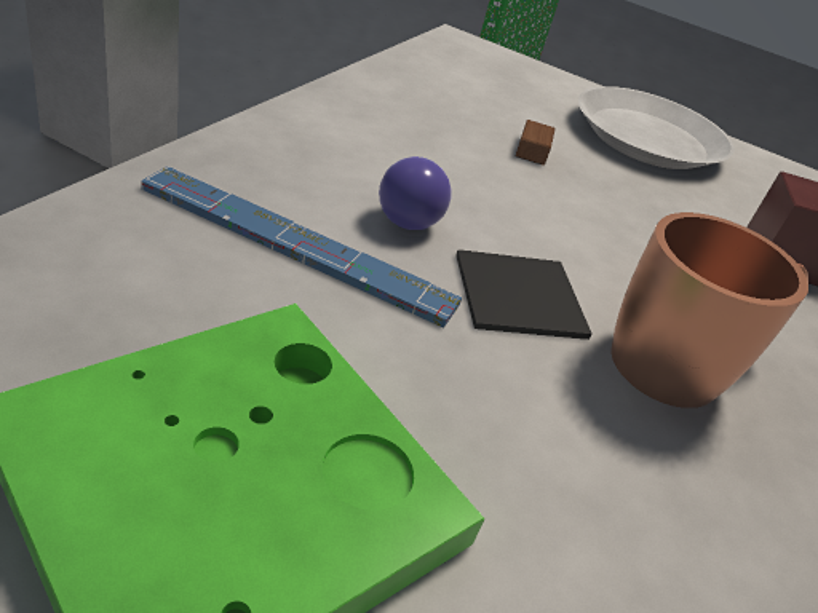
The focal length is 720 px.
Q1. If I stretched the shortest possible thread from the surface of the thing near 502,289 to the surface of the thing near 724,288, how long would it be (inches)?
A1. 0.5 inches

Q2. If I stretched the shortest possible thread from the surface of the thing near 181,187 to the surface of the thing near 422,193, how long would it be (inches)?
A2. 1.5 inches

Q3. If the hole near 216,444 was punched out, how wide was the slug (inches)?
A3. 0.7 inches

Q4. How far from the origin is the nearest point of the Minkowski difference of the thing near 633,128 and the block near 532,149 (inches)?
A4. 1.8 inches

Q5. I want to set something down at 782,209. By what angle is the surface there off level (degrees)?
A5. 89°

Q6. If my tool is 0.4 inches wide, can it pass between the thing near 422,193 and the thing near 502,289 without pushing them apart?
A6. Yes

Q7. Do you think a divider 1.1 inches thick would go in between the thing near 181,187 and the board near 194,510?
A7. Yes

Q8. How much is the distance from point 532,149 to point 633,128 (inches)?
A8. 6.3 inches

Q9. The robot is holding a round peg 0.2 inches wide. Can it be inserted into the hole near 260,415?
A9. Yes

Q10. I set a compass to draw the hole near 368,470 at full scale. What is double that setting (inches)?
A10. 1.5 inches

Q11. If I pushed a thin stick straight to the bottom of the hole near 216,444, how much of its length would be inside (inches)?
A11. 0.2 inches

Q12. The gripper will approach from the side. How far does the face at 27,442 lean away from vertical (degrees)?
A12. 90°

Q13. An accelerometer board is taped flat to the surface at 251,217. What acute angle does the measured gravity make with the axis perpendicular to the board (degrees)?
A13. 0°

